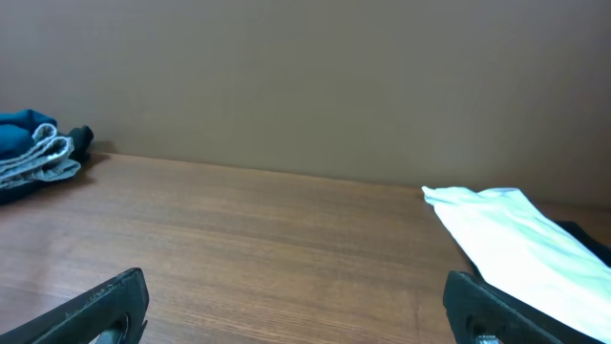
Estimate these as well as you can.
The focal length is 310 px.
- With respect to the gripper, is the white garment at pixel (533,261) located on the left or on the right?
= right
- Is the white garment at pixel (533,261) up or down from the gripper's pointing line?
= down
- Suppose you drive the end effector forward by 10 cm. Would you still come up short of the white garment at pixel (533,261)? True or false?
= true
